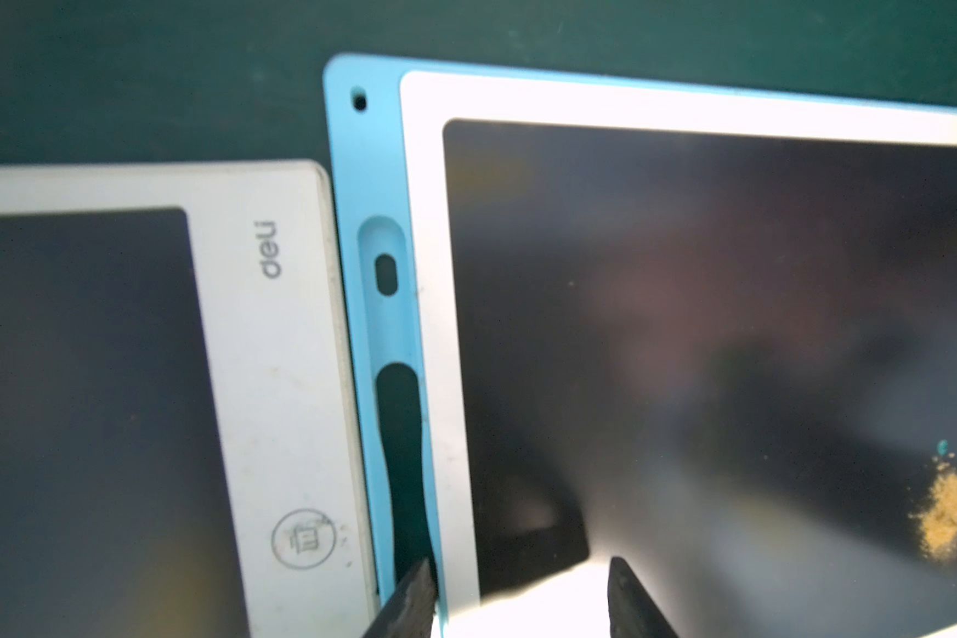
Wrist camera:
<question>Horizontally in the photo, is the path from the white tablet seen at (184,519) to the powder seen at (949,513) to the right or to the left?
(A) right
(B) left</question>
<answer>A</answer>
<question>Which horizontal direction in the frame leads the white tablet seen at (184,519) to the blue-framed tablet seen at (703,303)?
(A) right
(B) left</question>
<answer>A</answer>
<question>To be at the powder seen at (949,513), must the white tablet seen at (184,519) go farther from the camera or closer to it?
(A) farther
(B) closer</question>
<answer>A</answer>
